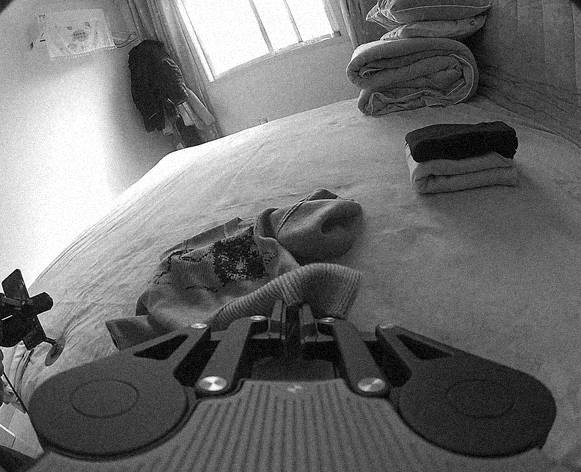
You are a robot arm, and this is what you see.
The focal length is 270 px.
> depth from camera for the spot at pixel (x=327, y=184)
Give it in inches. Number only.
20.6
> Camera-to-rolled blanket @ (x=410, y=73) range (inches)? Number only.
29.1
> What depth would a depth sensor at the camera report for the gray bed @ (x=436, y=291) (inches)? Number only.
9.6
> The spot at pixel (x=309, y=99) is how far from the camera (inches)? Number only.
87.7
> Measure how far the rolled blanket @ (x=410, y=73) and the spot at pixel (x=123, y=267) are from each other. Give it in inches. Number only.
41.7
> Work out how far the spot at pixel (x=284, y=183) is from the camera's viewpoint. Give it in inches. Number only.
23.8
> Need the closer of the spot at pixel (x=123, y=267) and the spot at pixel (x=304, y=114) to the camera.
spot at pixel (x=123, y=267)
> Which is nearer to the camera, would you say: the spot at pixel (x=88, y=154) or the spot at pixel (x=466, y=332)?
spot at pixel (x=466, y=332)
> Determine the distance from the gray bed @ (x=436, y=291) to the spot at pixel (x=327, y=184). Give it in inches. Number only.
13.0
